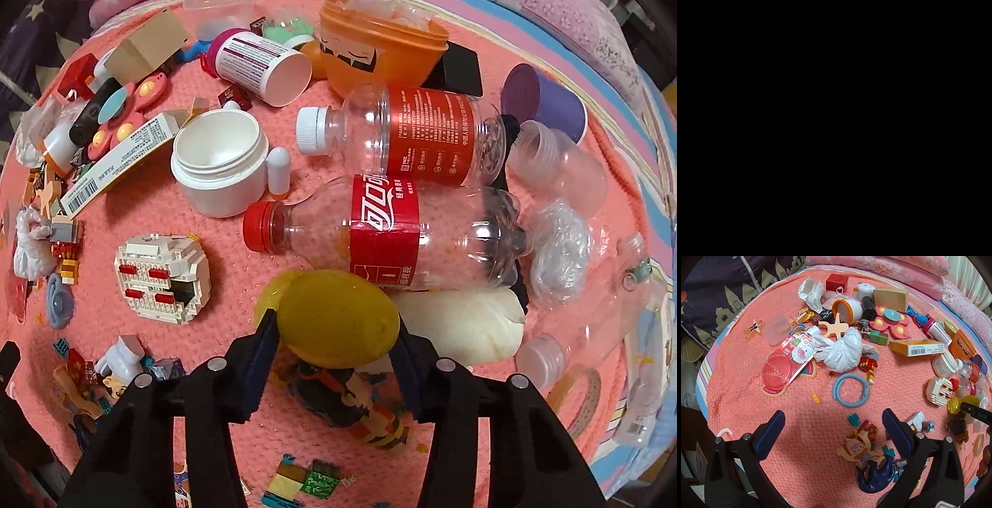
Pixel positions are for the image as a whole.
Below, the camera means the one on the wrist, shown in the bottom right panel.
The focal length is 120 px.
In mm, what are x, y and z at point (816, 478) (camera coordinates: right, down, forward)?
(-29, 157, 139)

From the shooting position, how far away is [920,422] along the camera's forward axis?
0.161 metres

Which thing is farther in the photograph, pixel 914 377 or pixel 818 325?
pixel 818 325

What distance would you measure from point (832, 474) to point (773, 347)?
269 millimetres

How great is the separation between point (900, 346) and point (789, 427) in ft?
0.785

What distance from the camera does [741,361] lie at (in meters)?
0.221

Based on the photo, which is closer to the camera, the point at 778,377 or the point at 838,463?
the point at 838,463

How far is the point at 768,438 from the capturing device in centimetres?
7.3

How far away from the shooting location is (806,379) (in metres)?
0.211

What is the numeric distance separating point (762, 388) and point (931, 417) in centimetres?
34.5

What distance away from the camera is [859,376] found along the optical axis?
0.201 meters

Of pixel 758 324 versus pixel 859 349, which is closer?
pixel 859 349

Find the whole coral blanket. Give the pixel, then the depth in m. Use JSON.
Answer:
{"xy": [739, 364], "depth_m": 0.218}

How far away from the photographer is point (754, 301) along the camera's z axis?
11.85 inches

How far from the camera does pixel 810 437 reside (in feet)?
0.546

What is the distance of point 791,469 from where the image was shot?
0.469 feet

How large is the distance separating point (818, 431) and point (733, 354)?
291mm

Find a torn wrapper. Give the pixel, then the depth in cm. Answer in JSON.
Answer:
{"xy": [786, 364], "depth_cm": 20.8}

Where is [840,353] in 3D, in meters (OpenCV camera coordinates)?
(0.008, -0.038, 0.175)
